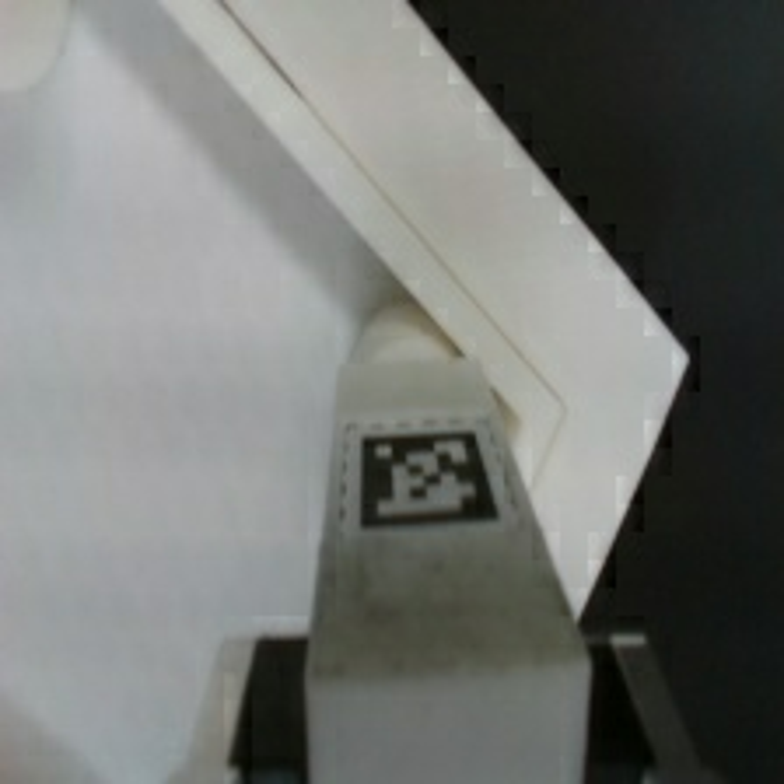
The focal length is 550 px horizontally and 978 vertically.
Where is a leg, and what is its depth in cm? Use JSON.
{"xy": [428, 491], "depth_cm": 8.0}
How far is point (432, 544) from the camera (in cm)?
7.2
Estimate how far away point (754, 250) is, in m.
0.151
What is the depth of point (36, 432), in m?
0.148
